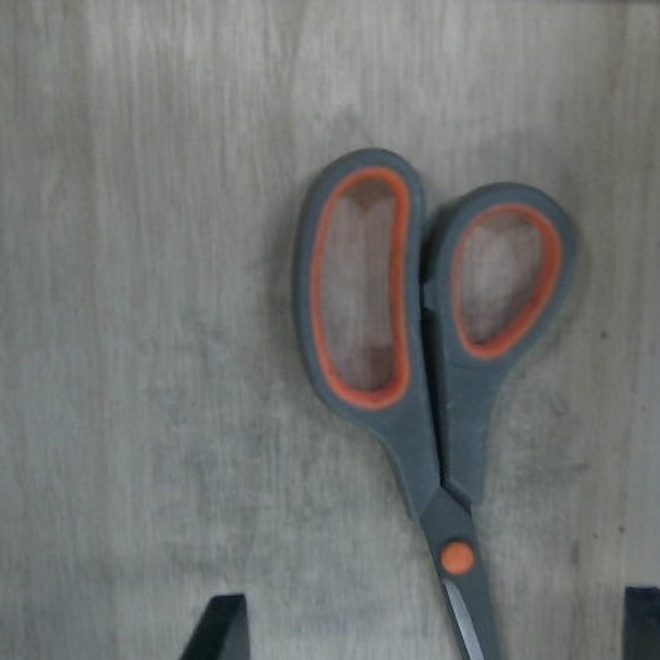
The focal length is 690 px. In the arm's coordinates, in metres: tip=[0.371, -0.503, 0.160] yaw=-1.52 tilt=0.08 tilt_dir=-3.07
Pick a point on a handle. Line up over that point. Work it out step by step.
Handle: pixel (393, 409)
Where the gripper would land: (421, 527)
Error right in the picture ~ -0.007 m
Error up in the picture ~ 0.037 m
Picture right, in the arm's axes = (cos(yaw), sin(yaw)) = (cos(-1.52), sin(-1.52)) = (0.051, -0.999)
Picture up, in the arm's axes = (-sin(yaw), cos(yaw)) = (0.999, 0.051)
Move = error right * picture right + error up * picture up = -0.007 * (0.051, -0.999) + 0.037 * (0.999, 0.051) = (0.037, 0.009) m
New position = tip + move = (0.371, -0.503) + (0.037, 0.009) = (0.408, -0.494) m
Distance to move = sqrt(0.037**2 + 0.009**2) = 0.038 m
Lined up before moving (within 0.02 m)? 0.038 >= 0.02, so no
